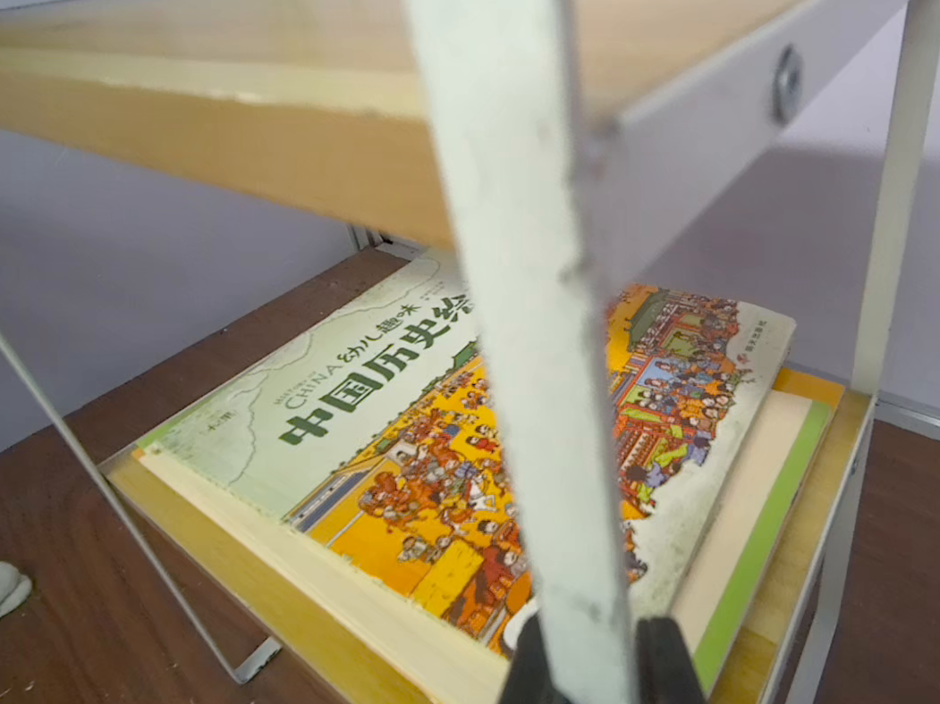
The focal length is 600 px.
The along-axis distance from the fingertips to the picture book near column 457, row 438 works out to 14.3 cm.
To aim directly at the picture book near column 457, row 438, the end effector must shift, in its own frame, down.
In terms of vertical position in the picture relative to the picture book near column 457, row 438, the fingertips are further down.
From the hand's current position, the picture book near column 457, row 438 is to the left.
